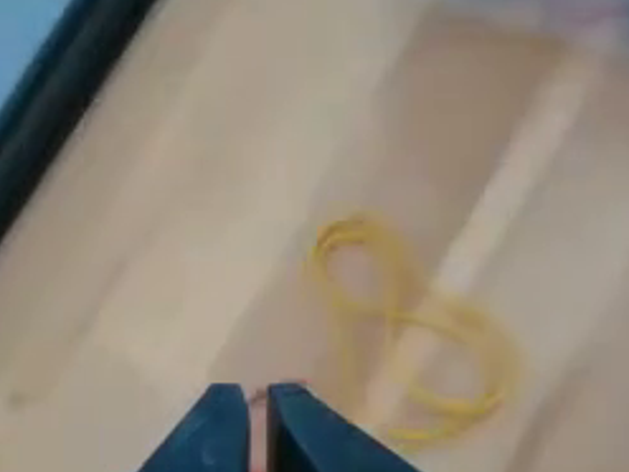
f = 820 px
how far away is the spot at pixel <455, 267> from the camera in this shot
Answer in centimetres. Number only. 25.9
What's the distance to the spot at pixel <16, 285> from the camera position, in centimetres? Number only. 28.6
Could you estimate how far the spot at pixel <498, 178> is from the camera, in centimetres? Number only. 26.7
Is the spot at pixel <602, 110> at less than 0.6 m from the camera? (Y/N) Y
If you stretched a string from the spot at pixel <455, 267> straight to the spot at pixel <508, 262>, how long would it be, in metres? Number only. 0.015
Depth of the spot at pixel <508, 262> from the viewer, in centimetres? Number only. 25.6
